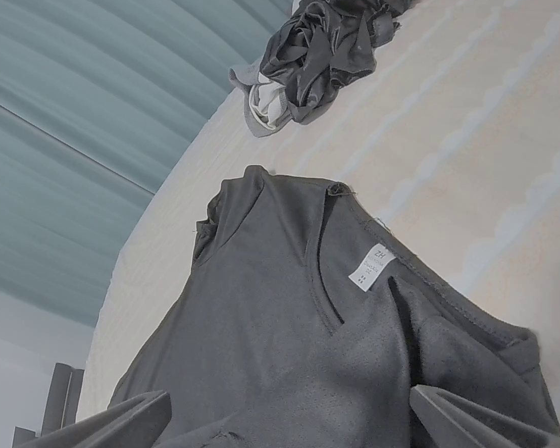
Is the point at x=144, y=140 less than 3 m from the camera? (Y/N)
Y
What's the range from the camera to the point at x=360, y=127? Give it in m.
0.27 m
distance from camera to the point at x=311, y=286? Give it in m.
0.20 m
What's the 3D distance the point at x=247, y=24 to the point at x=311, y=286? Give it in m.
1.54 m
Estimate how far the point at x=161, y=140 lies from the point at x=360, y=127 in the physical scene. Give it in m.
1.47 m
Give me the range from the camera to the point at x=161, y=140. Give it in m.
1.45 m
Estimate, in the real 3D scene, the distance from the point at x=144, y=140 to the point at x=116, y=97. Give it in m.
0.30 m
